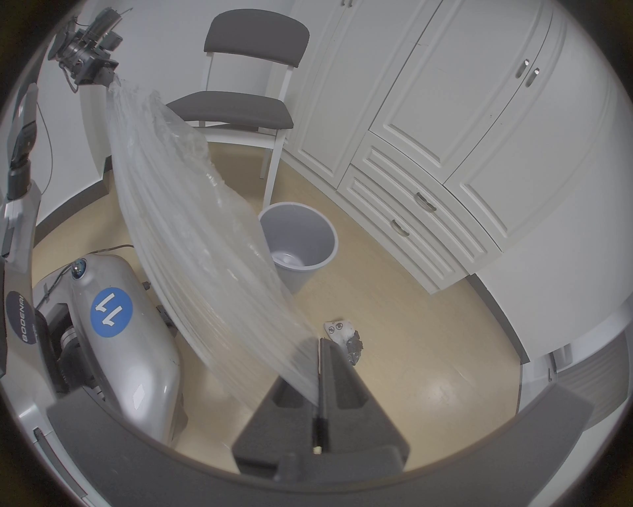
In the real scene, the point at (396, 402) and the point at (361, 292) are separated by 462 mm, point to point.
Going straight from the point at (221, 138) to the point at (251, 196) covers 428 mm.
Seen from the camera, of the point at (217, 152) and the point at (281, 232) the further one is the point at (217, 152).
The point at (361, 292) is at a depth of 702 mm.
